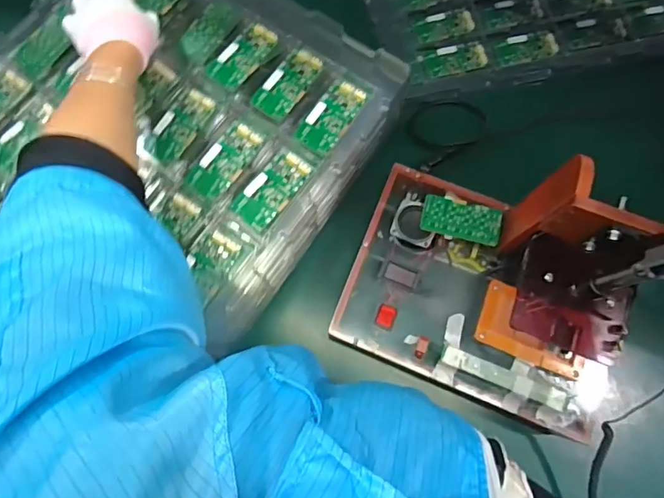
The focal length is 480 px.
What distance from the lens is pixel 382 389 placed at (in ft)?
1.116

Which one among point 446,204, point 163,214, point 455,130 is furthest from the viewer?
point 455,130

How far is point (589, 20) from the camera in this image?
73.8 centimetres

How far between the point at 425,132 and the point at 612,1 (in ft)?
1.236

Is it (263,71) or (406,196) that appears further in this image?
(406,196)

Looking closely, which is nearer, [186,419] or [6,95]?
[186,419]

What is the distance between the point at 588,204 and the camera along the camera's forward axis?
1.341ft

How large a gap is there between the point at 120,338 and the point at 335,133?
0.383 meters

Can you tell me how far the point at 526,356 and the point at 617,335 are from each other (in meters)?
0.107

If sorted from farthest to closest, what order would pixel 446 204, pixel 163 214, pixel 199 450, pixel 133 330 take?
pixel 446 204 → pixel 163 214 → pixel 133 330 → pixel 199 450

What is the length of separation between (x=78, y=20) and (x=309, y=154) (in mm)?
296

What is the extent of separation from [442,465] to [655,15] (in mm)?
788

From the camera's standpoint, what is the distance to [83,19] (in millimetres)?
506

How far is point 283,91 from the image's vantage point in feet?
1.864

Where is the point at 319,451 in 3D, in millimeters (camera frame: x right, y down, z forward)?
(-6, 89, 233)

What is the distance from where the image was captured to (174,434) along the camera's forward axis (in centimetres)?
20.7

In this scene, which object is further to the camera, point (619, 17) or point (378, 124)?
point (619, 17)

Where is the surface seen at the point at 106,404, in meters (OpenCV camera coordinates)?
(-0.091, 0.061, 0.204)

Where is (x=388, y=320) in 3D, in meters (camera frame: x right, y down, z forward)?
(0.067, 0.080, 0.595)

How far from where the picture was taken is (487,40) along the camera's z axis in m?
0.736

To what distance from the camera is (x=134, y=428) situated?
0.200m

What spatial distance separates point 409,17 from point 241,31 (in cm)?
31.0

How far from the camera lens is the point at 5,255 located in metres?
0.284
